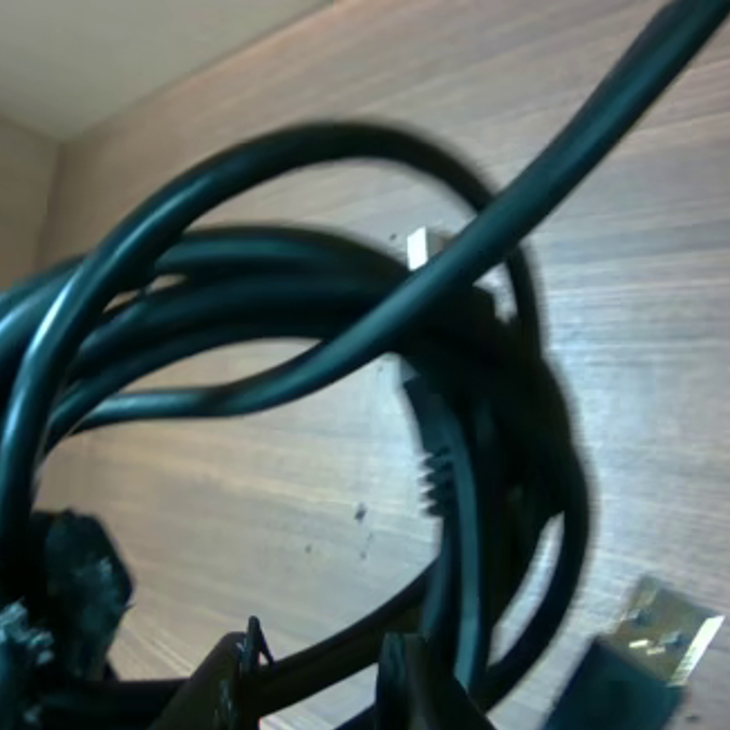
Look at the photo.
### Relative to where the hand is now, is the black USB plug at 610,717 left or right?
It's right for the black USB plug at 610,717.

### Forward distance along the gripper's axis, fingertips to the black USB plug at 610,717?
Something like 8mm.

